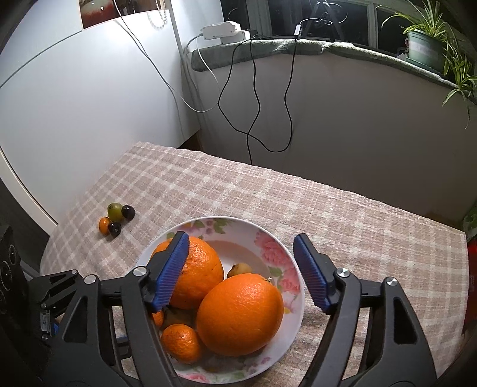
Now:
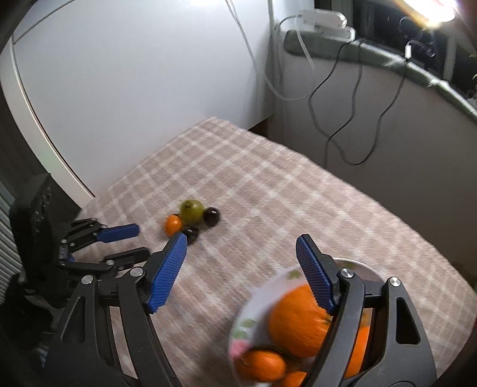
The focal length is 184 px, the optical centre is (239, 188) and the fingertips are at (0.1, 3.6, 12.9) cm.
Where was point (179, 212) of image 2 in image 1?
[107, 214]
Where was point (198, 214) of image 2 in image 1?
[118, 212]
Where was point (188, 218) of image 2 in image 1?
[112, 217]
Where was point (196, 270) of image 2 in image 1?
[118, 253]
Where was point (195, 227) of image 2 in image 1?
[119, 223]
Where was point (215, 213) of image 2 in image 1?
[128, 209]
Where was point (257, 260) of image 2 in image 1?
[157, 237]
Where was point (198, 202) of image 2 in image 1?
[118, 204]
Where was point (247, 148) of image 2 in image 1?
[159, 158]
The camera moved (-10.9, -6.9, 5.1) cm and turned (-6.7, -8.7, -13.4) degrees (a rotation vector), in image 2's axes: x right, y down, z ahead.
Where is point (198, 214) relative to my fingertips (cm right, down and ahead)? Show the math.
Same point in image 1: (118, 212)
Lens distortion: noticeable, but triangulation still works here
Without the rotation = (118, 212) rotated by (6.7, 8.7, 13.4) degrees = (155, 166)
Disparity in y = 166 − 214 = -48 px
Pixels from centre = 166 − 188 = -22 px
Depth = (focal length × move down − pixels from centre × move ahead) ÷ disparity = (184 × (-6.9) − (-22) × 5.1) ÷ (-48) = (-1269.6 − (-112.2)) ÷ (-48) = -1157.4 ÷ (-48) = 24.1 cm
Right of the camera ≈ -5.6 cm
Down from the camera ≈ 3.6 cm
Offset = (right, down, depth) − fingertips = (-5.6, 3.6, 24.1) − (0.1, 3.6, 12.9) = (-5.7, 0.0, 11.2) cm
Between the fingers? no
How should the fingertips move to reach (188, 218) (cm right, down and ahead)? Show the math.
Same point in image 1: (112, 217)
Lens distortion: noticeable, but triangulation still works here
Without the rotation = (112, 217) rotated by (6.7, 8.7, 13.4) degrees = (149, 169)
Disparity in y = 169 − 218 = -49 px
Pixels from centre = 169 − 188 = -19 px
Depth = (focal length × move down − pixels from centre × move ahead) ÷ disparity = (184 × (-6.9) − (-19) × 5.1) ÷ (-49) = (-1269.6 − (-96.9)) ÷ (-49) = -1172.7 ÷ (-49) = 23.9 cm
Right of the camera ≈ -7.0 cm
Down from the camera ≈ 4.1 cm
Offset = (right, down, depth) − fingertips = (-7.0, 4.1, 23.9) − (0.1, 3.6, 12.9) = (-7.1, 0.5, 11.0) cm
Between the fingers? no
